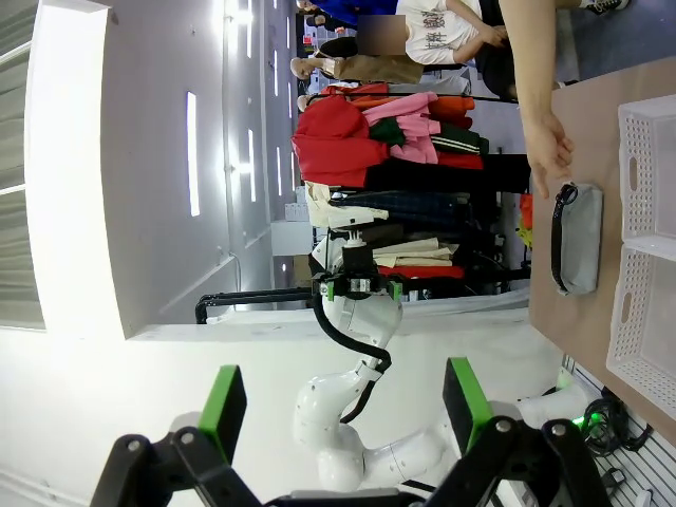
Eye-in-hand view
Looking through the camera, the spot at (x=203, y=52) is about 2.97 m away.
Relative to the camera, the spot at (x=38, y=113) sits at a depth of 1.55 m.
The distance from the camera to the spot at (x=187, y=172) minus the distance to the spot at (x=161, y=413) comes out to 0.85 m.
The spot at (x=43, y=314) appears at a camera distance of 1.83 m.
Between the spot at (x=203, y=52) and the spot at (x=43, y=314), the distance is 2.55 m.
